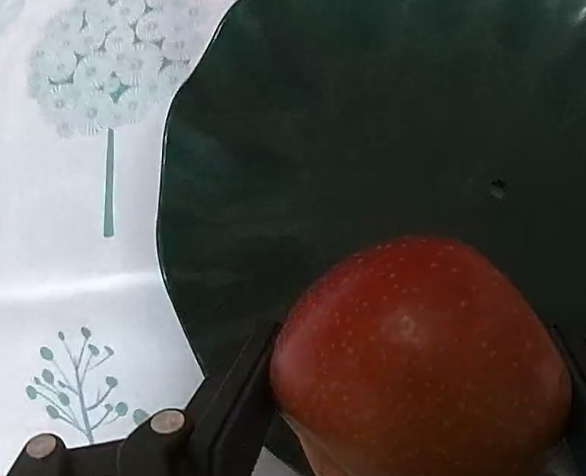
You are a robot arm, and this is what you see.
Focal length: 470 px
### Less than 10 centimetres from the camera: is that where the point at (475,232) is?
no

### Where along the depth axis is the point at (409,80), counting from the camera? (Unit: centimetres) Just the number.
17.6

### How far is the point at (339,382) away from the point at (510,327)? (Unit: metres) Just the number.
0.032

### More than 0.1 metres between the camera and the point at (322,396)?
no

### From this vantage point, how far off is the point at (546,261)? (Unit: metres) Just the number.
0.162

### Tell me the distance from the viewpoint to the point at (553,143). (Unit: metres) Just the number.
0.173

